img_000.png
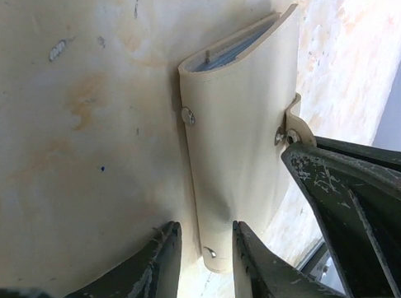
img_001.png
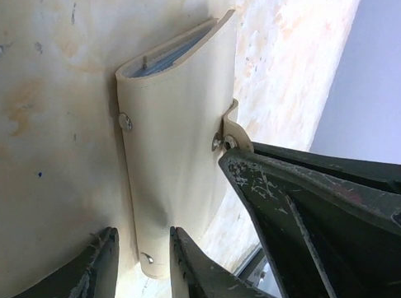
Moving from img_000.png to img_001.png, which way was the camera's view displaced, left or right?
right

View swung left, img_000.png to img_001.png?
no

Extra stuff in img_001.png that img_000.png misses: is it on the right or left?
right

